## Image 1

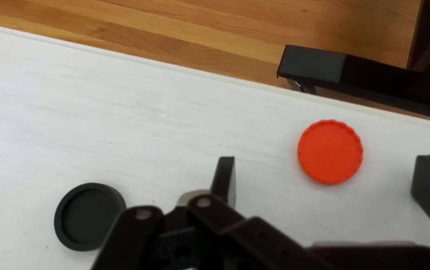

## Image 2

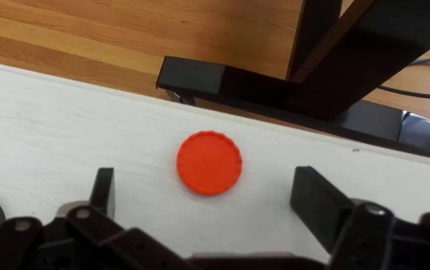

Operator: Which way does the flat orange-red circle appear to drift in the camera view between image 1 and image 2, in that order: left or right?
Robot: Left
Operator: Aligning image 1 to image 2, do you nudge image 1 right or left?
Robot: Left
